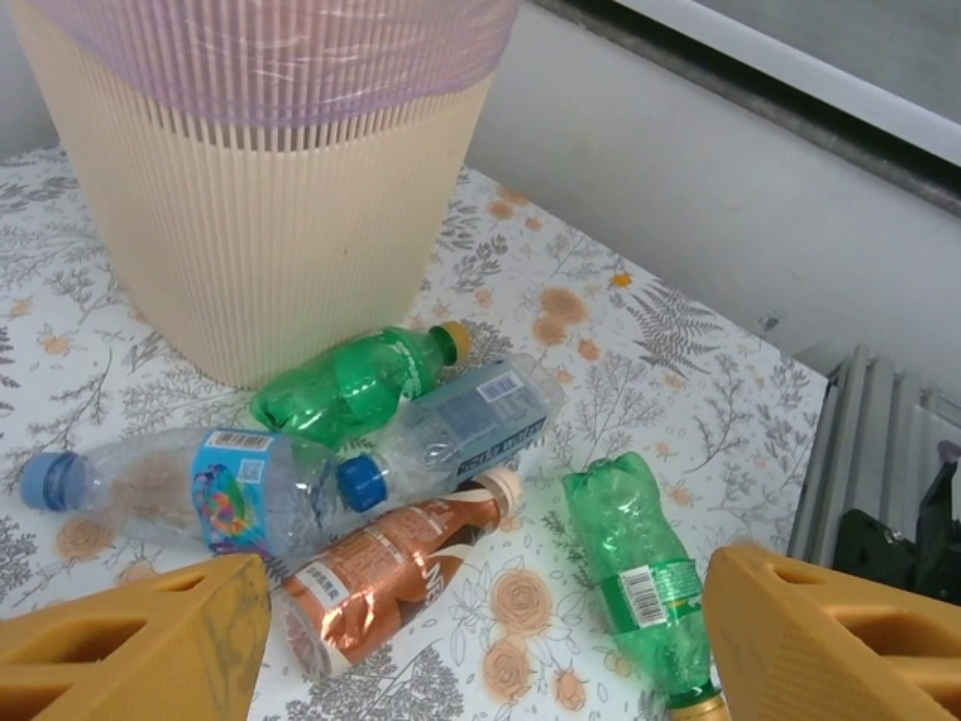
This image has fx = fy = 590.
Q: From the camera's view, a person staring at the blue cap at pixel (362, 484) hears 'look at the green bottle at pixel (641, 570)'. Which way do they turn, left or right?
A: right
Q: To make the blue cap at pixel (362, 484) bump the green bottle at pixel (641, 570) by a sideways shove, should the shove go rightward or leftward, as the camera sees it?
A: rightward
